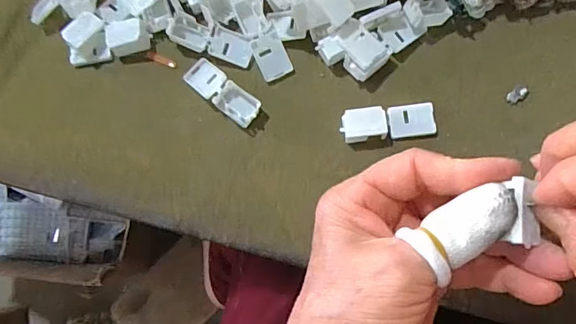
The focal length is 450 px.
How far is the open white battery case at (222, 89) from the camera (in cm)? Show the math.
Edges: (191, 66), (256, 118)
Real size ≈ 5.2 cm
Apparent size = √((256 − 191)² + (118 − 66)²) = 83 px
Depth = focal length × real size ÷ apparent size = 450 × 5.2 ÷ 83 = 28.2 cm
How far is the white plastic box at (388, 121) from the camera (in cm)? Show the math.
Edges: (339, 128), (434, 119)
Real size ≈ 5.7 cm
Apparent size = √((434 − 339)² + (128 − 119)²) = 95 px
Depth = focal length × real size ÷ apparent size = 450 × 5.7 ÷ 95 = 27.0 cm
